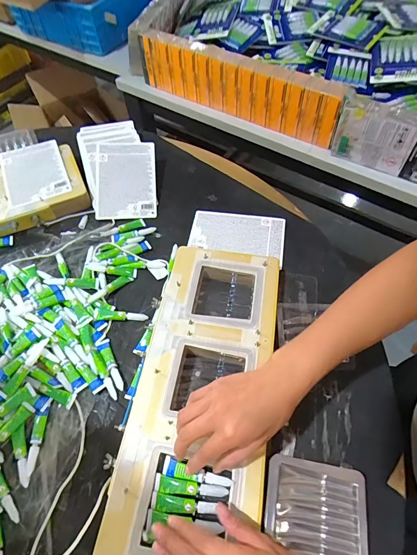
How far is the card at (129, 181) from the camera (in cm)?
67.0
